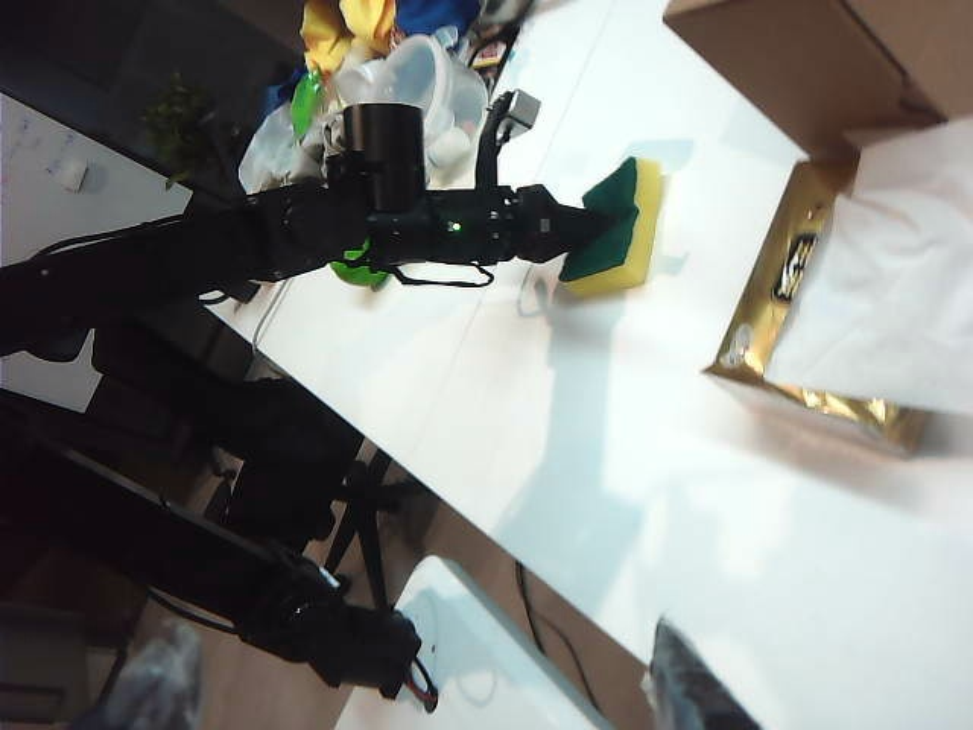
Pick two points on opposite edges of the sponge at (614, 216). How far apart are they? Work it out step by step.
Actual span ~ 10.7 cm
Edges: (600, 292), (626, 161)
Apparent span = sqrt((626 - 600)**2 + (292 - 161)**2) = 134 px
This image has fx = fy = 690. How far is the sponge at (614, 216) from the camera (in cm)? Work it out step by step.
Distance from the camera = focal length * actual span / apparent span = 690 * 10.7 / 134 = 55.1 cm
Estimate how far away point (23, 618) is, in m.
3.168
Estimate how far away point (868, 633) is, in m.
0.327
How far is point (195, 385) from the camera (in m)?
1.704
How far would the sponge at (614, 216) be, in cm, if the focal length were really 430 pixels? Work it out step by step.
Distance from the camera = focal length * actual span / apparent span = 430 * 10.7 / 134 = 34.3 cm
